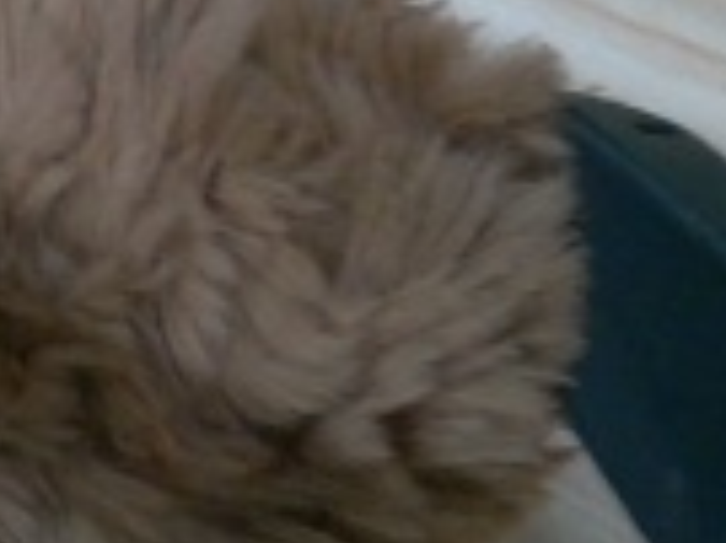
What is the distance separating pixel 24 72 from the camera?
0.107m

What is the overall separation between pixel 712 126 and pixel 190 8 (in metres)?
0.104

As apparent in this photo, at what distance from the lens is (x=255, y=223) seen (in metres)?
0.099

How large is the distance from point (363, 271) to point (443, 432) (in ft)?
0.046

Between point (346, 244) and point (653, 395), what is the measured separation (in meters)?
0.025

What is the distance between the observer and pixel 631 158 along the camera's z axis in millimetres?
97

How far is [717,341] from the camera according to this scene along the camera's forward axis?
0.278 feet

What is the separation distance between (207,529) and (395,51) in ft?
0.158

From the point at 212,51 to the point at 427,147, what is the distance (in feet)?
0.071

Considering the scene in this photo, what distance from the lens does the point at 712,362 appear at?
85mm

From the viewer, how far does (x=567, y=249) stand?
10.3 centimetres

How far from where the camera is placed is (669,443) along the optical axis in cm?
9.1

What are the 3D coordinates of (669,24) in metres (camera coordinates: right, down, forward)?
(0.047, -0.040, 0.197)

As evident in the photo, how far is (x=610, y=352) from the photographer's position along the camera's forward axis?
98 millimetres

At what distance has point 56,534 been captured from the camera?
0.319 feet

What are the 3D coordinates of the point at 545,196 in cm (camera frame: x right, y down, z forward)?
(1.5, -0.7, 10.5)

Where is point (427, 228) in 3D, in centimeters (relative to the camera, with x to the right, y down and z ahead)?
(0.5, -0.4, 10.2)
